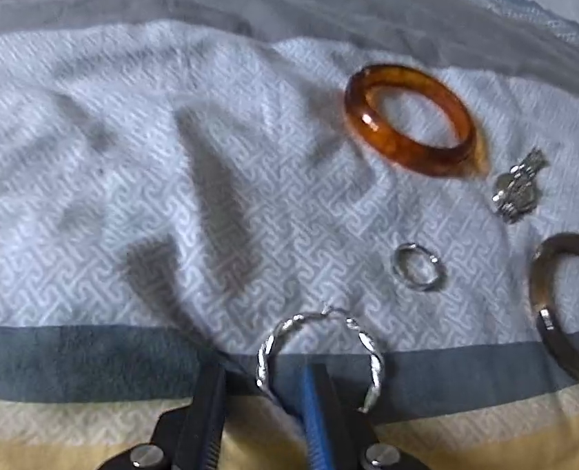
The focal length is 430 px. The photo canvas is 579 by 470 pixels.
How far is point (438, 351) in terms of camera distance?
0.462ft

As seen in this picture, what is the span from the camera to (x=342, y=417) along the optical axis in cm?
9.1

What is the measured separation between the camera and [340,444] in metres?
0.08

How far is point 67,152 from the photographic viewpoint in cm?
15.0

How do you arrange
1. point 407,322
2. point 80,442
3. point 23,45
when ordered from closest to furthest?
point 80,442 → point 407,322 → point 23,45

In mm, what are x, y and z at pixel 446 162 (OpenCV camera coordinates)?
(76, -36, 194)

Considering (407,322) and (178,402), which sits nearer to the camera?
(178,402)

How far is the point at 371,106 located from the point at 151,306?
142mm

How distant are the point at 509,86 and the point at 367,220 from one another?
0.18 metres

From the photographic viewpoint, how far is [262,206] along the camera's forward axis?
157 millimetres

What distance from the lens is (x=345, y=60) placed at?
0.23m

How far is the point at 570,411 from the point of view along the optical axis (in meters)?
0.14

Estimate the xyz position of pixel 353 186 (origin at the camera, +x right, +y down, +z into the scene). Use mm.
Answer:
(27, -20, 175)

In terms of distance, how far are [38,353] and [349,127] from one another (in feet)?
0.53

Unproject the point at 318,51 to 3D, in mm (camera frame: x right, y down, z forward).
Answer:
(18, -105, 226)

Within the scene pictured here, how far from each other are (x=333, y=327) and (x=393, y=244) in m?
0.05

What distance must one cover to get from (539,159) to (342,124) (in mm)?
124

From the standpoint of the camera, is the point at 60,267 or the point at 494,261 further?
the point at 494,261

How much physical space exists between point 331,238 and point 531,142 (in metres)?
0.16

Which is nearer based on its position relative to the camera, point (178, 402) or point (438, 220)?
point (178, 402)

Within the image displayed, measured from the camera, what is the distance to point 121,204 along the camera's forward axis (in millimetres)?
141

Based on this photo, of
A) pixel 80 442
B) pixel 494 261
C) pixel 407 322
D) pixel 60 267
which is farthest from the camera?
pixel 494 261

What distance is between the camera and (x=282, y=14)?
0.25 metres
